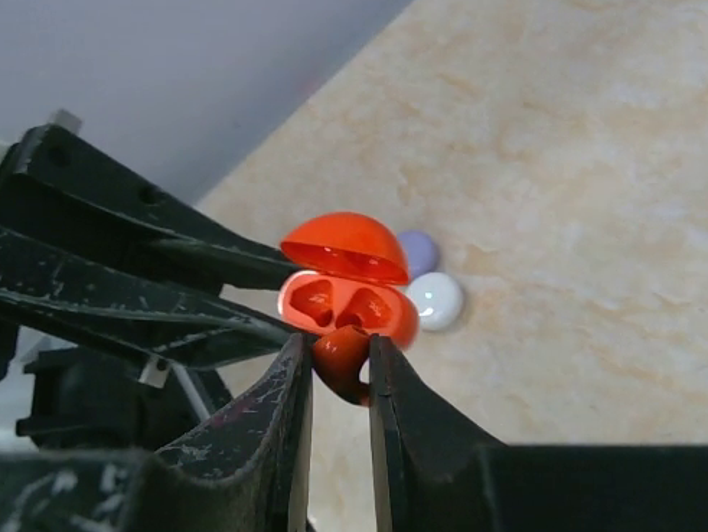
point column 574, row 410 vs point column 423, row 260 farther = point column 423, row 260
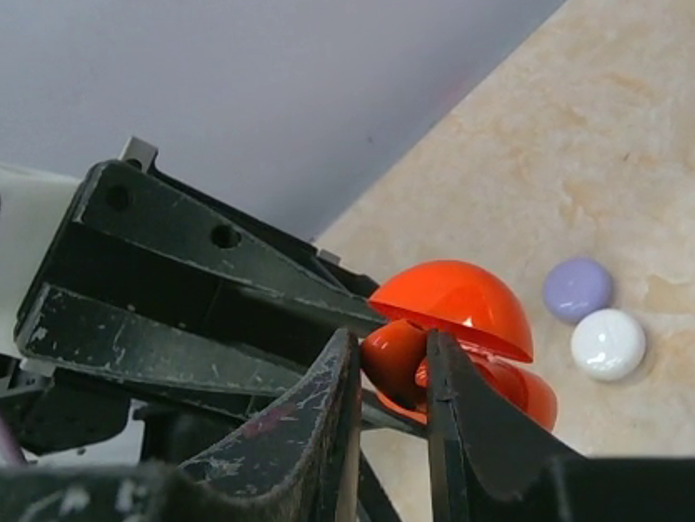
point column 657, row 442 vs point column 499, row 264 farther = point column 499, row 264
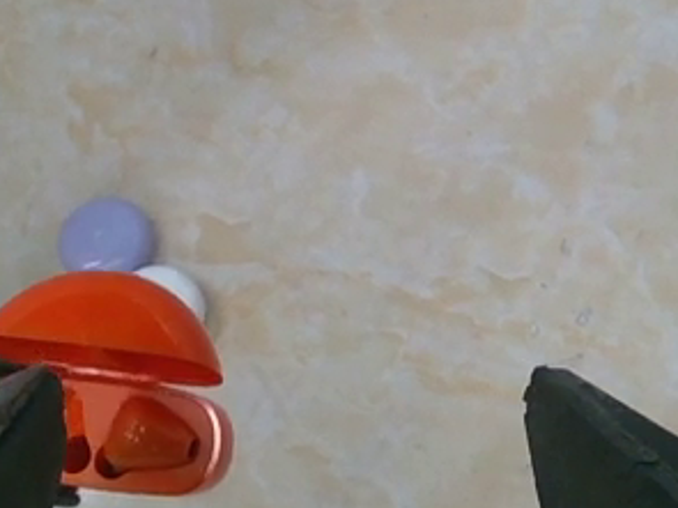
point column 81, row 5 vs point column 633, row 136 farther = point column 81, row 5
